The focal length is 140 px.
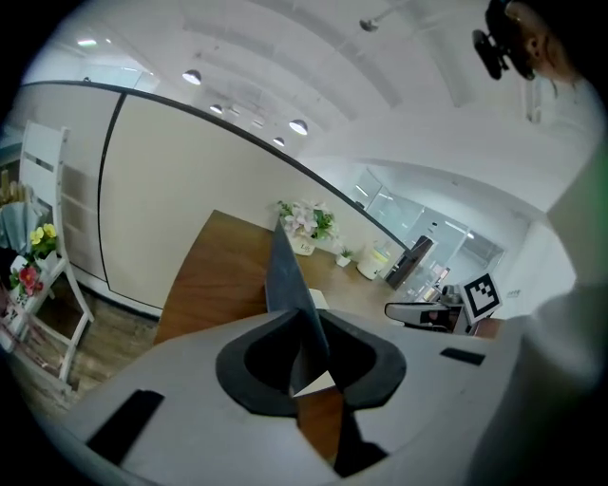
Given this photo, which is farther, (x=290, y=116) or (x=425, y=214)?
(x=290, y=116)

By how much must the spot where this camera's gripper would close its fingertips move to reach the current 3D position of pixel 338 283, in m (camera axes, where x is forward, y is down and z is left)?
(0.364, 0.093, -0.102)

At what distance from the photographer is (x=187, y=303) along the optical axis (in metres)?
0.158

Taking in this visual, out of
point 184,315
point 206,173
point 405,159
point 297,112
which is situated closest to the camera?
point 184,315

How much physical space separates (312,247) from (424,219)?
3.920 metres

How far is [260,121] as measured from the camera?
4258 millimetres

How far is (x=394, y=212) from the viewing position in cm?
376.7

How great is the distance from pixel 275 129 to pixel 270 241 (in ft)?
19.517

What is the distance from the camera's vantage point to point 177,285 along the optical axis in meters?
0.168

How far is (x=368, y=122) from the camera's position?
2.733 metres

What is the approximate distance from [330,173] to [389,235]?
3.359 m

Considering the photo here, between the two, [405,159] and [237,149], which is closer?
[237,149]

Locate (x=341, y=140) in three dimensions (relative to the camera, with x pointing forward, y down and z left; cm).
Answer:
(342.7, -281.1, -96.6)

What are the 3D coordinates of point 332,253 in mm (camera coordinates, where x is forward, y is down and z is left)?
(723, 66, -130)

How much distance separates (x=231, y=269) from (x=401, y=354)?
0.295 metres

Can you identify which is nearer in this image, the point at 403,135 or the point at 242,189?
the point at 242,189

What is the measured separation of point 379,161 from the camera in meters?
2.374

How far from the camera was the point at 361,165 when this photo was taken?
3.054 meters

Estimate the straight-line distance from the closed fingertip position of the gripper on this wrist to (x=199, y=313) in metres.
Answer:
0.170

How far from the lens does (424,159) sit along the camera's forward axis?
155.8 cm

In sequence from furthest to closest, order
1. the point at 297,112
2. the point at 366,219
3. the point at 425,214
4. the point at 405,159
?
1. the point at 297,112
2. the point at 425,214
3. the point at 405,159
4. the point at 366,219

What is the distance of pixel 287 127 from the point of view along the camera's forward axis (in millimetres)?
4430

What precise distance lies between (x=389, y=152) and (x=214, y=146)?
2829mm

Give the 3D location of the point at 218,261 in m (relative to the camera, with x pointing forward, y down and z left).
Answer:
(0.265, 0.042, 0.180)

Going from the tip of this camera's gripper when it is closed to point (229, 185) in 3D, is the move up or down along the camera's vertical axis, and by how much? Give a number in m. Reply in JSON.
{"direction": "up", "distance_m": 0.237}

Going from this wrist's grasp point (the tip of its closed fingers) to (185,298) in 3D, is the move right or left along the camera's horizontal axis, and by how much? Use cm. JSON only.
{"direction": "left", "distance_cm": 18.3}

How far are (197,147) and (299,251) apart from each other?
477 mm
